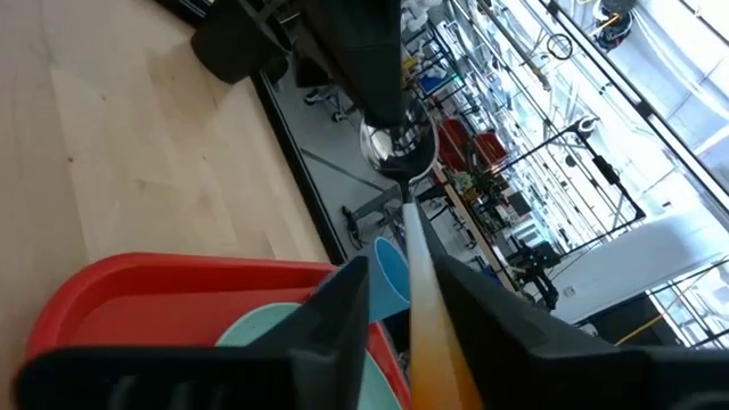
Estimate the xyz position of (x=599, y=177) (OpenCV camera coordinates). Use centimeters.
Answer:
(233.0, -29.1, 363.7)

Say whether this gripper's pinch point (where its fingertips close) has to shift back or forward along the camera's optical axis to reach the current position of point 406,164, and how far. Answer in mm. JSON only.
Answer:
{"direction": "forward", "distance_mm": 39}

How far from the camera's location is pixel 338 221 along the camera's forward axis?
279.1cm

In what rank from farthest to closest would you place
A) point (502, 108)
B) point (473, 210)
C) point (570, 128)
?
point (502, 108) → point (570, 128) → point (473, 210)

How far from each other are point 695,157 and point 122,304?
4157mm

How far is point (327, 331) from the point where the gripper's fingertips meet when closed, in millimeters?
51

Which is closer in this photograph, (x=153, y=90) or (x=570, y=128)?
(x=153, y=90)

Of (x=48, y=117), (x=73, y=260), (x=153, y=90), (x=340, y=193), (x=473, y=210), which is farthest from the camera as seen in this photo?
(x=340, y=193)

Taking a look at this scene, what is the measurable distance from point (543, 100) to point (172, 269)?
454.2 centimetres

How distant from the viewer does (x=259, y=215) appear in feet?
1.346

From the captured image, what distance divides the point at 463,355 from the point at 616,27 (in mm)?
4467

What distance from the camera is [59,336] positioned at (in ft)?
0.580

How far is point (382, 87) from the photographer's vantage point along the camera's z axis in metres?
0.165

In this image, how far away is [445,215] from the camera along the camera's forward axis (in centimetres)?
341.0

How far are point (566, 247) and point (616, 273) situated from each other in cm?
47.5

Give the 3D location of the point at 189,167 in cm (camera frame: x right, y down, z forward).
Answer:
(-17.2, -3.7, 35.5)

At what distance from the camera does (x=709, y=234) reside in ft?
10.538

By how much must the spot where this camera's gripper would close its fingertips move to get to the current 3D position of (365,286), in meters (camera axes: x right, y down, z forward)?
(-0.011, 0.000, -0.023)

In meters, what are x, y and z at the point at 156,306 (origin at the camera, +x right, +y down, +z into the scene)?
(-0.144, 0.069, 0.250)

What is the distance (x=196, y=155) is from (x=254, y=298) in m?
0.160

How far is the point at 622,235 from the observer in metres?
3.494

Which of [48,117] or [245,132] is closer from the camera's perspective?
[48,117]

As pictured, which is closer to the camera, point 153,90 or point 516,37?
point 153,90

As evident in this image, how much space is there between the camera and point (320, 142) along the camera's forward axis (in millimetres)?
3366

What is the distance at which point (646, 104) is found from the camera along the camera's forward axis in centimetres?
326.7

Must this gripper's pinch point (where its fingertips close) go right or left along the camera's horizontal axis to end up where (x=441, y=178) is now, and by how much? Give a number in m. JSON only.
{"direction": "right", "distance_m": 0.537}

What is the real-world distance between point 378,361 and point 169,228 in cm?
28.0
